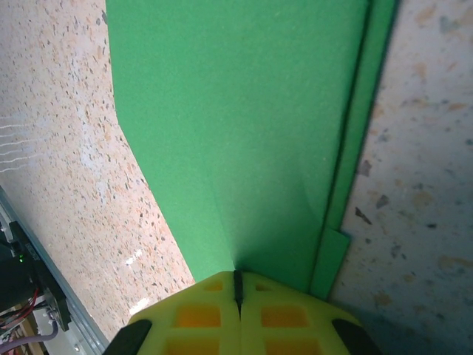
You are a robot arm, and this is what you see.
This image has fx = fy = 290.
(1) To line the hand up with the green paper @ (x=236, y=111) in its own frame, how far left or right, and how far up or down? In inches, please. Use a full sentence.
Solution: The sideways and vertical offset from the gripper's axis to the green paper @ (x=236, y=111) is 0.1 inches left and 2.2 inches up.
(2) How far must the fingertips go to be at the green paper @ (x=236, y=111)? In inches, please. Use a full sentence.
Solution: Measured at the fingertips, my distance to the green paper @ (x=236, y=111) is 2.2 inches.
